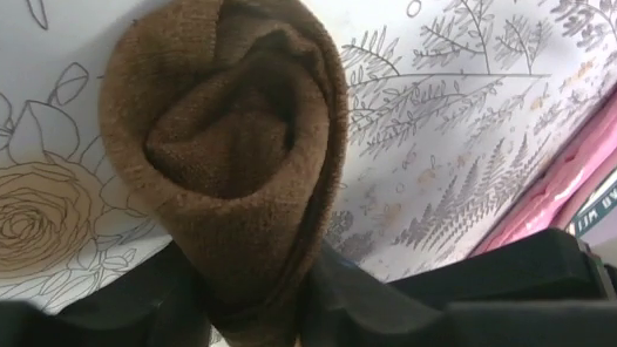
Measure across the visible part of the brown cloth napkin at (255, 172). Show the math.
Actual span ~ 4.9 cm
Endpoints: (167, 229), (346, 115)
Span in the image = sqrt((346 - 167)**2 + (229 - 115)**2) = 212 px
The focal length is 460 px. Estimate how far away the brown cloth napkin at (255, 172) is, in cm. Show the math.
Distance = focal length * actual span / span in the image = 460 * 4.9 / 212 = 10.6 cm
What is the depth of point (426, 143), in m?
0.212
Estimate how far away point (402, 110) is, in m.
0.182
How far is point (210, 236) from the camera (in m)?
0.094
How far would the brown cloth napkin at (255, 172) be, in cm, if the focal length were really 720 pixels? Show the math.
Distance = focal length * actual span / span in the image = 720 * 4.9 / 212 = 16.6 cm
